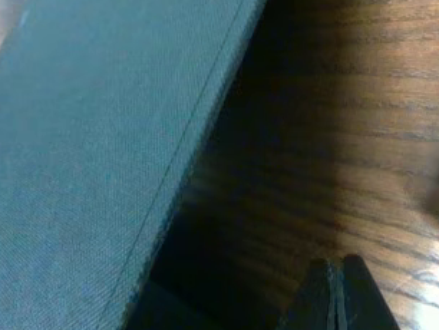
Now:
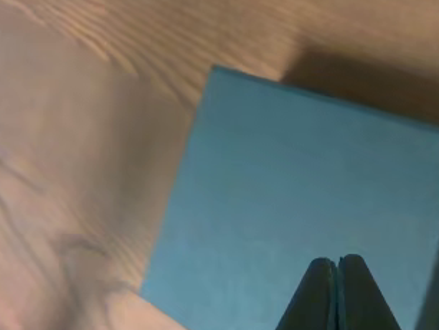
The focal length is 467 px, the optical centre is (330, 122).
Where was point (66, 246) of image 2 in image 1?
out of view
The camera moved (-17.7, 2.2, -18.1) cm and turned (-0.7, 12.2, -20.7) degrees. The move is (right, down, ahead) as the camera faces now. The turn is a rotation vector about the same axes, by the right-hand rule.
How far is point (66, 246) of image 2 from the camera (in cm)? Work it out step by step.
In image 1: out of view, so can't triangulate
Depth by eye ≈ 52.9 cm
